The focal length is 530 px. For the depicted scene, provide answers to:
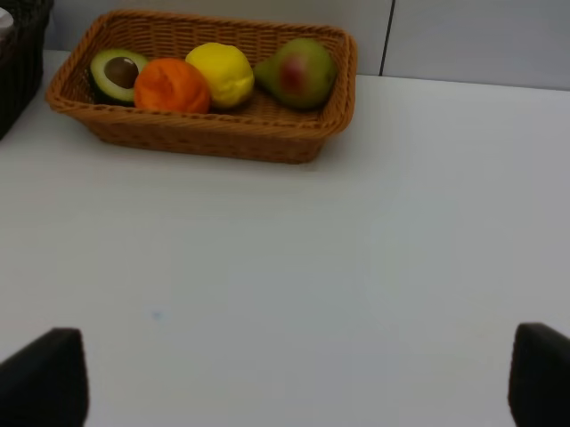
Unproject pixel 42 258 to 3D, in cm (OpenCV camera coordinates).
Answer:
(-19.8, 3.4, 44.5)

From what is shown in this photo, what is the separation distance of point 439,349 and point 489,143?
0.860 feet

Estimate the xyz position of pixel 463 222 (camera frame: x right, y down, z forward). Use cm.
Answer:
(16.1, 0.5, 48.0)

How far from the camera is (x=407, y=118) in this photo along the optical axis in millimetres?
591

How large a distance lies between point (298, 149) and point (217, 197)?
0.088 m

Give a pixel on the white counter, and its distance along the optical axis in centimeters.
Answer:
(356, 223), 47.8 centimeters

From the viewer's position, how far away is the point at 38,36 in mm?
566

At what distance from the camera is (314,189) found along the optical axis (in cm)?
51.0

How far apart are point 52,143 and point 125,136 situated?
85 mm

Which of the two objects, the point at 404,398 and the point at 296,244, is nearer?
the point at 404,398

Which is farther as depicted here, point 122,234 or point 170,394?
point 122,234

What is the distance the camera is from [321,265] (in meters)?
0.443

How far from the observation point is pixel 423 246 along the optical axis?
460mm

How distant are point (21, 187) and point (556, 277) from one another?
0.475 m

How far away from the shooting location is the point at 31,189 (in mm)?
504

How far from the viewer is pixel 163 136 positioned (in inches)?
20.12

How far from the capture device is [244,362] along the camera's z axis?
38.0cm

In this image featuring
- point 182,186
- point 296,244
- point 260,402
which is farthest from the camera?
point 182,186
